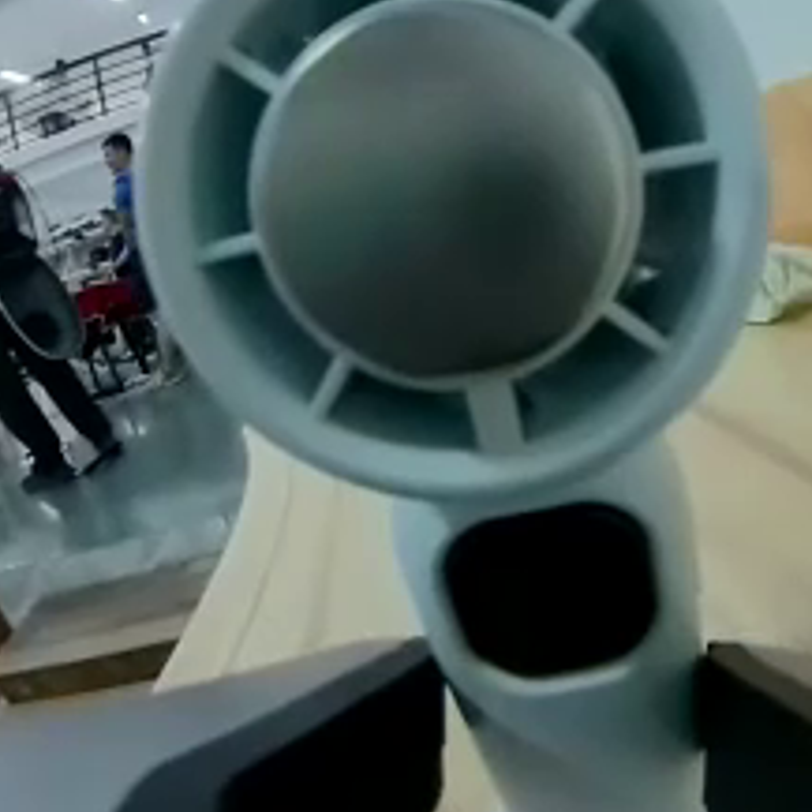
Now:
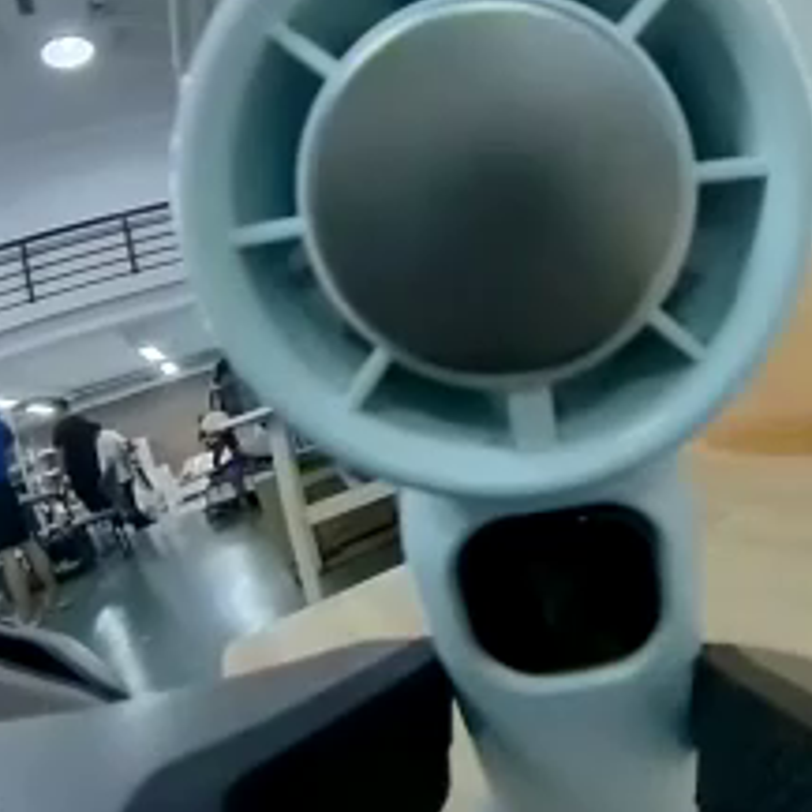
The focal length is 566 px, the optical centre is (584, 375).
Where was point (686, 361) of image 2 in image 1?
moved
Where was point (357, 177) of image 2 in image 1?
moved
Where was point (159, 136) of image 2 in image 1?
out of view
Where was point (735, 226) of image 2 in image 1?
moved
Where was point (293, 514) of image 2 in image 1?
hidden
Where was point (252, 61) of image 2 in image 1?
moved
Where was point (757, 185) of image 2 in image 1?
moved
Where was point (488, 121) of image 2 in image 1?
moved
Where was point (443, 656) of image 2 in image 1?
on the gripper
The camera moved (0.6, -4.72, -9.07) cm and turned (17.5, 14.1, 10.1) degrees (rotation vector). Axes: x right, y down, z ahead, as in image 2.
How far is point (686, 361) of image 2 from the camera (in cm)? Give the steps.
Match in image 1: it moved, so can't triangulate
Depth by eye ≈ 6.8 cm
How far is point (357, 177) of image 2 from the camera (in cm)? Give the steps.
Match in image 1: it moved, so can't triangulate
Depth by eye ≈ 5.7 cm
